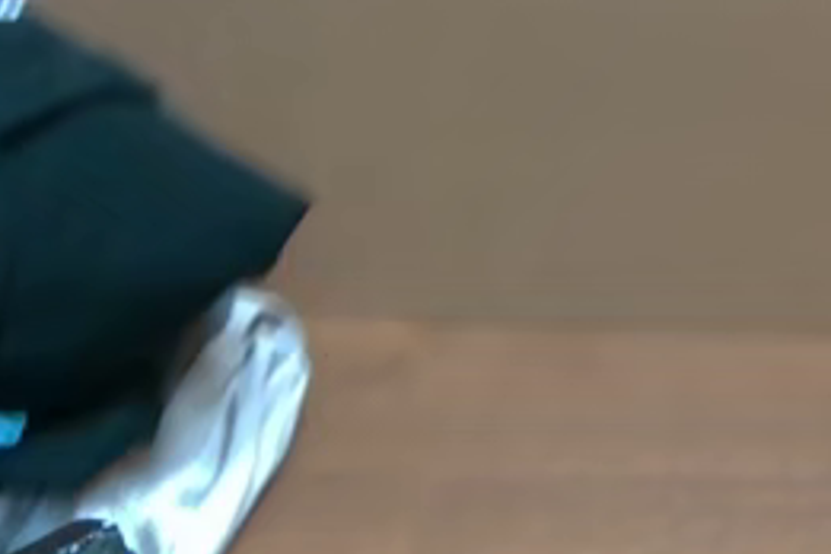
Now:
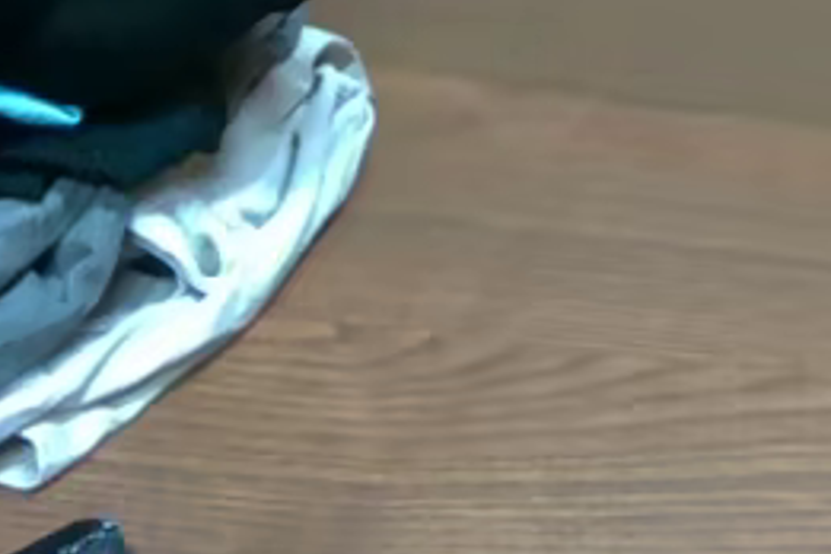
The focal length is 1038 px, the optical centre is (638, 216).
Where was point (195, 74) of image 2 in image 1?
[131, 375]
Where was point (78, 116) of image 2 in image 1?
[19, 430]
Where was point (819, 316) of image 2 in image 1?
[743, 536]
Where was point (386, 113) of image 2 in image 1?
[322, 363]
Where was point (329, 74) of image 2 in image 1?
[260, 343]
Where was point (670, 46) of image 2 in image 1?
[588, 271]
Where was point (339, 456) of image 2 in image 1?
out of view
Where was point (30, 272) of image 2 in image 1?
out of view
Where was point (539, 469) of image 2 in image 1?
out of view
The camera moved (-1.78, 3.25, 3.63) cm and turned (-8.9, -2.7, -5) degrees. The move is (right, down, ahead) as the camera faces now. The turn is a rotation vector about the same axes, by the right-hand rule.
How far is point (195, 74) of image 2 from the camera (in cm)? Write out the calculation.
Same point in image 1: (131, 375)
Lens distortion: small
With the camera's turn undone = (131, 375) rotated by (8.9, 2.7, 5) degrees = (190, 170)
Parallax in y = 170 − 74 = 96 px
Pixels from centre = 170 − 216 = -46 px
Depth = (focal length × move down − pixels from centre × move ahead) / parallax = (1038 × 3.25 − (-46) × 3.63) / 96 = (3373.5 − (-166.98)) / 96 = 3540.48 / 96 = 36.9 cm
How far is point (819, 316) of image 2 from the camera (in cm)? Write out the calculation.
Same point in image 1: (743, 536)
Lens distortion: small
With the camera's turn undone = (743, 536) rotated by (8.9, 2.7, 5) degrees = (768, 377)
Parallax in y = 377 − 316 = 61 px
Pixels from centre = 377 − 216 = 161 px
Depth = (focal length × move down − pixels from centre × move ahead) / parallax = (1038 × 3.25 − 161 × 3.63) / 61 = (3373.5 − 584.43) / 61 = 2789.07 / 61 = 45.7 cm
